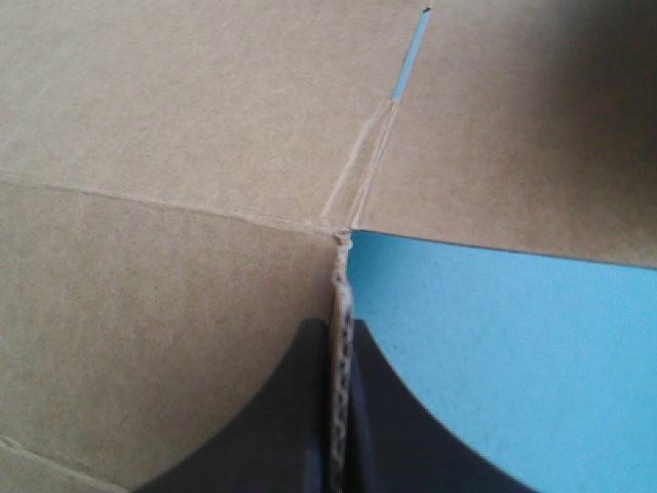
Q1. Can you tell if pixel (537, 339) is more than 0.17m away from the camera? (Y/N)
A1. Y.

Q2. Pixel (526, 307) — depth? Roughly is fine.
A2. Pixel (526, 307) sits about 0.35m away.

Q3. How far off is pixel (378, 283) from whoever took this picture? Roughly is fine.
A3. Maybe 0.34m.

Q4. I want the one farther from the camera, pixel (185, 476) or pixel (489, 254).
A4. I'd go with pixel (489, 254).

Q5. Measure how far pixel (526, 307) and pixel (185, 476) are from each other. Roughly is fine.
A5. The distance is about 0.33m.

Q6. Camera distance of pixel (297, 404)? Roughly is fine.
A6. Close to 0.08m.

